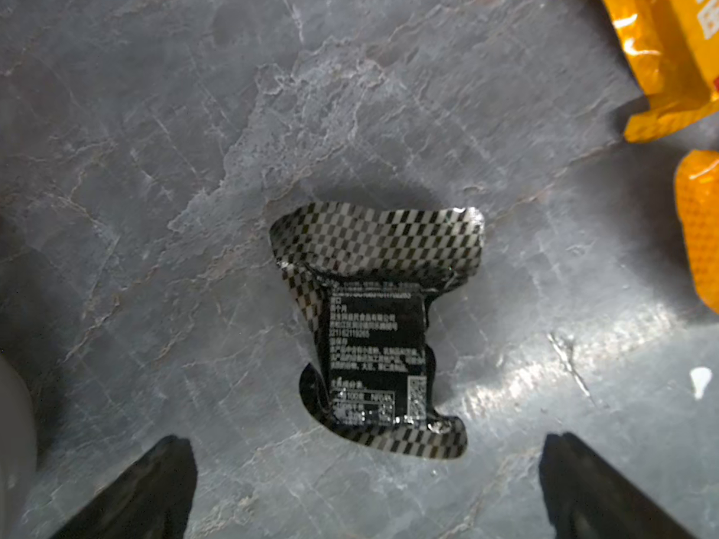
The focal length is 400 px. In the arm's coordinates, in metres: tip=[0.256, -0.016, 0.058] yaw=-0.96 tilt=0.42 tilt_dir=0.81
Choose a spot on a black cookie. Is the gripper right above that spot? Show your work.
Black cookie: at (377, 336)
Going straight down, the gripper lands at: (375, 384)
Offset right in the picture ~ 0.000 m
Offset up in the picture ~ 0.016 m
Picture right, in the arm's axes = (cos(yaw), sin(yaw)) = (cos(-0.96), sin(-0.96)) = (0.574, -0.819)
Picture up, in the arm's axes = (-sin(yaw), cos(yaw)) = (0.819, 0.574)
Move = offset right * picture right + offset up * picture up = 0.000 * (0.574, -0.819) + 0.016 * (0.819, 0.574) = (0.013, 0.009) m
Target = tip + move = (0.256, -0.016) + (0.013, 0.009) = (0.269, -0.007) m
Length of the move = sqrt(0.013**2 + 0.009**2) = 0.016 m
Lined up (within 0.02 m)? 0.016 < 0.02, so yes
